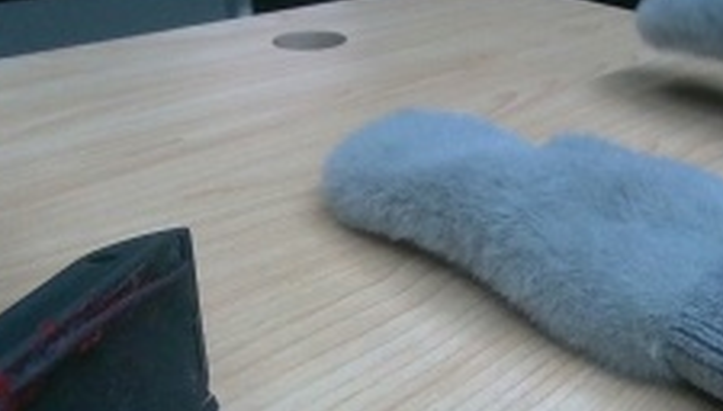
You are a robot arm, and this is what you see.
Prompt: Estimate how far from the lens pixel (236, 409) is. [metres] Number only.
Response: 0.186

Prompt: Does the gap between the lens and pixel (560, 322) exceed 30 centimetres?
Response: no

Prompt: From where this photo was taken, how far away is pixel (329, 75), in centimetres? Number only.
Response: 42.9

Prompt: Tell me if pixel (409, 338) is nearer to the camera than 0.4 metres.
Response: yes

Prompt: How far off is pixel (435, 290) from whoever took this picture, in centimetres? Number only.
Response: 22.8

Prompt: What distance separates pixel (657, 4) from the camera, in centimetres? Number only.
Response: 35.7

